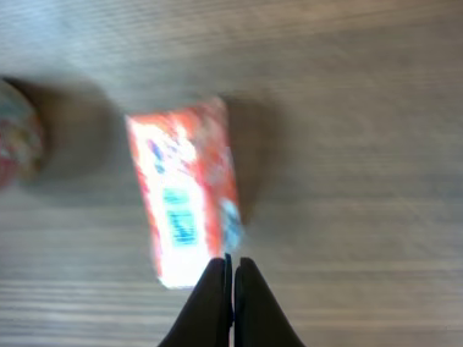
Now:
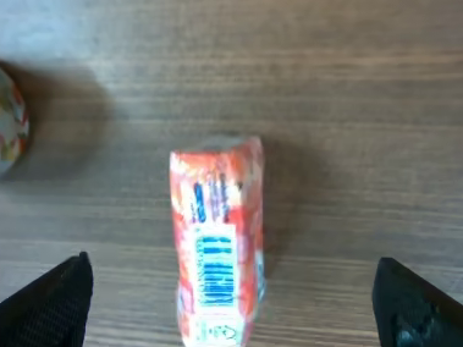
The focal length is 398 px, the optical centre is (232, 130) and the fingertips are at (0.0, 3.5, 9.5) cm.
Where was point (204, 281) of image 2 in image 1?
[173, 229]
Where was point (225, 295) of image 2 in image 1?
[191, 239]
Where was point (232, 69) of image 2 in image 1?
[191, 38]
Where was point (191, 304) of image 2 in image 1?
[160, 248]
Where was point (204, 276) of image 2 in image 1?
[173, 224]
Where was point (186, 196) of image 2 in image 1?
[146, 154]
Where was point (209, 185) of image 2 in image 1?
[163, 141]
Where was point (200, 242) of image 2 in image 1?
[164, 195]
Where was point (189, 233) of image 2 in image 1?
[153, 187]
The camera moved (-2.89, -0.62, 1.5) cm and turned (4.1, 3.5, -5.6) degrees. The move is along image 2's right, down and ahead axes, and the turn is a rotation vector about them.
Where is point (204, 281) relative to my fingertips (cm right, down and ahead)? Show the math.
Match in image 1: (173, 229)
Lens distortion: small
With the camera's turn undone = (173, 229) rotated by (-4.1, -3.5, 5.6) degrees = (135, 253)
Disparity in x = 135 - 204 = -69 px
Pixels from centre = 135 - 232 = -97 px
Depth = (focal length * move right - pixels from centre * move ahead) / disparity = (398 * (-2.89) - (-97) * 1.5) / (-69) = (-1150.22 - (-145.5)) / (-69) = -1004.72 / (-69) = 14.6 cm
Right of the camera = (x - centre x) * depth / focal length = (204 - 232) * 14.6 / 398 = -1.0 cm
Down from the camera = (y - centre y) * depth / focal length = (281 - 130) * 14.6 / 398 = 5.5 cm
From the fingertips = (right, down, depth) - fingertips = (-1.0, 5.5, 14.6) - (0.0, 3.5, 9.5) = (-1.0, 2.0, 5.1) cm
Between the fingers? no
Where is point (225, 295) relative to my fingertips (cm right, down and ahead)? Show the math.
Match in image 1: (191, 239)
Lens distortion: small
With the camera's turn undone = (191, 239) rotated by (-4.1, -3.5, 5.6) degrees = (153, 265)
Disparity in x = 153 - 225 = -72 px
Pixels from centre = 153 - 232 = -79 px
Depth = (focal length * move right - pixels from centre * move ahead) / disparity = (398 * (-2.89) - (-79) * 1.5) / (-72) = (-1150.22 - (-118.5)) / (-72) = -1031.72 / (-72) = 14.3 cm
Right of the camera = (x - centre x) * depth / focal length = (225 - 232) * 14.3 / 398 = -0.3 cm
Down from the camera = (y - centre y) * depth / focal length = (295 - 130) * 14.3 / 398 = 5.9 cm
From the fingertips = (right, down, depth) - fingertips = (-0.3, 5.9, 14.3) - (0.0, 3.5, 9.5) = (-0.3, 2.4, 4.8) cm
Between the fingers? no
